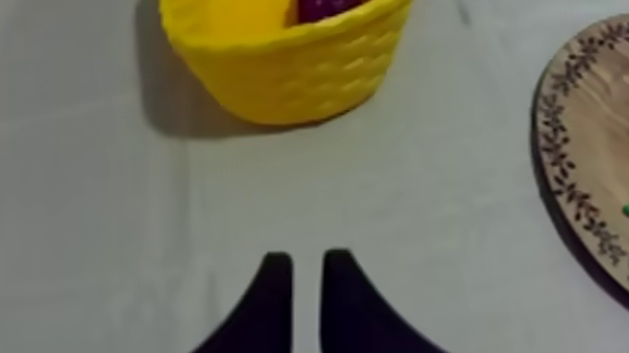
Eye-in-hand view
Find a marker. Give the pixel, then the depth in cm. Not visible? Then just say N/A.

N/A

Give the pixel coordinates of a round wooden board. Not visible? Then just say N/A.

(619, 137)

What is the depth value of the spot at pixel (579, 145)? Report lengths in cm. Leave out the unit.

42.0

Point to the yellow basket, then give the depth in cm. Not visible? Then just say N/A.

(298, 85), 41.0 centimeters

